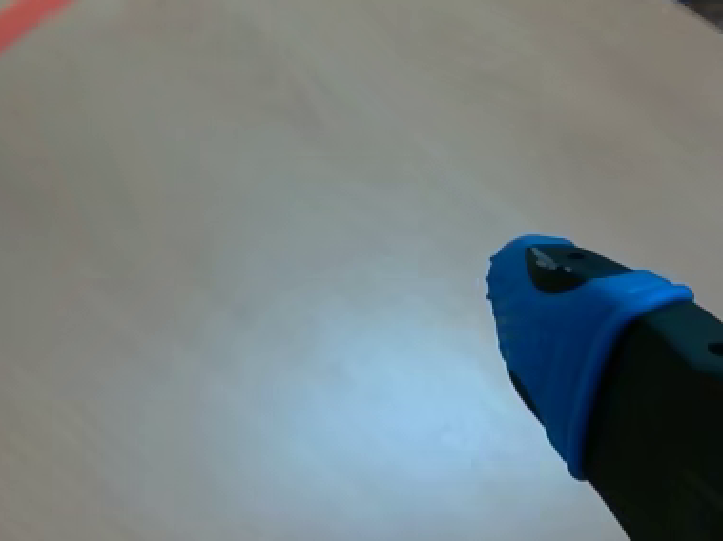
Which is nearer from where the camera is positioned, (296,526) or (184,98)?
(296,526)

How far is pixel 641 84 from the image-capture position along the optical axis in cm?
51.9

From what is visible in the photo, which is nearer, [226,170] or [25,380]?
[25,380]

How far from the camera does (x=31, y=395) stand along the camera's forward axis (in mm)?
309

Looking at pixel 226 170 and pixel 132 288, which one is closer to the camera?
pixel 132 288

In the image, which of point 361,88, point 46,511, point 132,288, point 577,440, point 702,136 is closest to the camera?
point 577,440

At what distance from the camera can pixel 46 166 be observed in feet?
1.157

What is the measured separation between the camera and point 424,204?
16.39 inches

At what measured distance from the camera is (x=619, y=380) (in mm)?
97

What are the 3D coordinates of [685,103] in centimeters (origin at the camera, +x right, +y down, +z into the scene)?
(22.3, -11.5, 52.4)

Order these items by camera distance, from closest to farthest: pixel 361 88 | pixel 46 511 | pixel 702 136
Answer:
1. pixel 46 511
2. pixel 361 88
3. pixel 702 136

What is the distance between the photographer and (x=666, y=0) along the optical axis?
570mm

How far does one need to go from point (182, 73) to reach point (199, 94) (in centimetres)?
1.6

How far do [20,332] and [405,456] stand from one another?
183 mm

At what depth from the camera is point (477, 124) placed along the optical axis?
45.4 centimetres

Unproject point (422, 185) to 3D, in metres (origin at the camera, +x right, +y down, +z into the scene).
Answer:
(0.033, -0.048, 0.421)

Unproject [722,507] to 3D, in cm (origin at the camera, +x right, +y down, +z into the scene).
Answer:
(3.7, 2.4, 8.0)

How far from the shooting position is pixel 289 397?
34.5cm

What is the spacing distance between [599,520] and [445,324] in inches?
4.68

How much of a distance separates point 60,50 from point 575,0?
355 mm

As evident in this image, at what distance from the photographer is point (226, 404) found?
335 millimetres

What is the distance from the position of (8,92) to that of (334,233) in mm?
181

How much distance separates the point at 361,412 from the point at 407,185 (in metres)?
0.133
